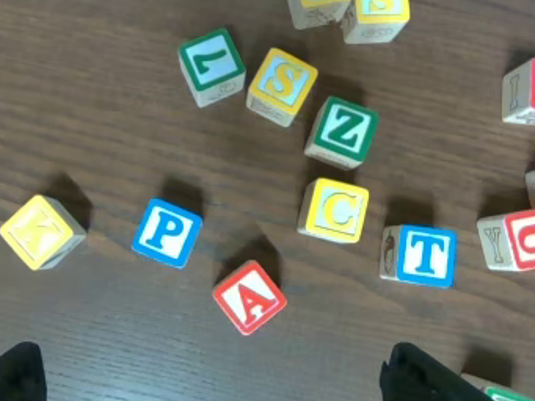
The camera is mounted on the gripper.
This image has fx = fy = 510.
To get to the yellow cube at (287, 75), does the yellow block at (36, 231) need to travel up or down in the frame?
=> up
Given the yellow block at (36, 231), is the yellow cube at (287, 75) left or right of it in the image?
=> right
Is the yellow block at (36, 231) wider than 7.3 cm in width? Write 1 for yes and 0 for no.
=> 0
